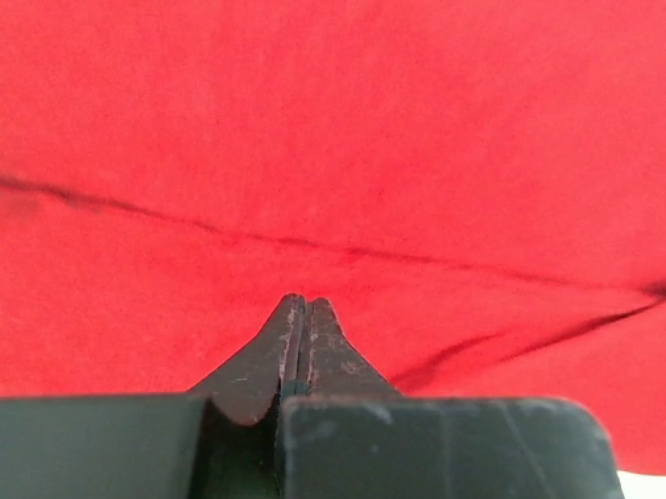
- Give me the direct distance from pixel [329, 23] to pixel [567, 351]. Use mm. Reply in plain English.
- The 3D distance between pixel [329, 23] and pixel [567, 351] comes to 187mm.
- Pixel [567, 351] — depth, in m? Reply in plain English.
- The estimated depth of pixel [567, 351] from the camera is 0.251m.
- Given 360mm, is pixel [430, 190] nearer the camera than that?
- yes
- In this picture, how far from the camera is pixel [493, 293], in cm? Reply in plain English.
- From the lens, pixel [493, 293] is about 23.9cm away.
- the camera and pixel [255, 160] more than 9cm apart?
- yes
